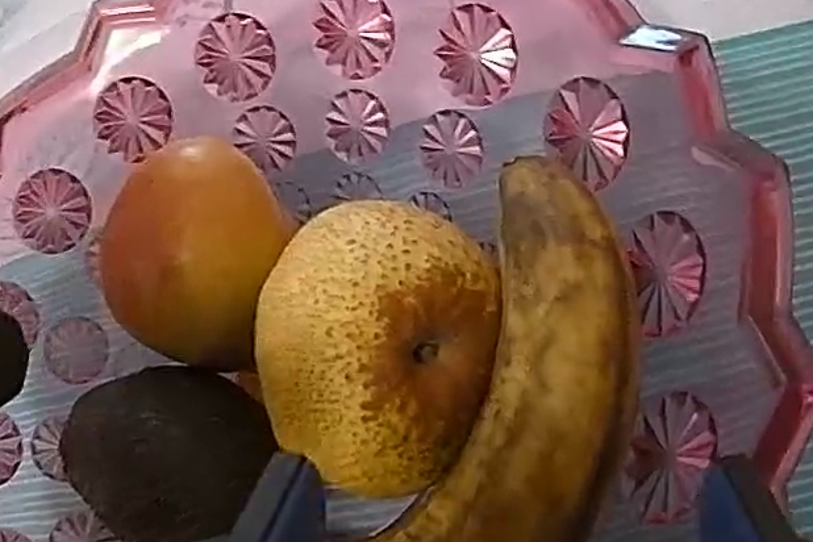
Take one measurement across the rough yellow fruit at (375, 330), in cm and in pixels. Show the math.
Real size ~ 6.8 cm
Edge pixels: (347, 490), (398, 203)
Size in pixels = sqrt((398 - 347)**2 + (490 - 203)**2) = 291 px
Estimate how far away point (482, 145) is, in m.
0.23
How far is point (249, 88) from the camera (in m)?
0.25
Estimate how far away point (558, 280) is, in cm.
17.4
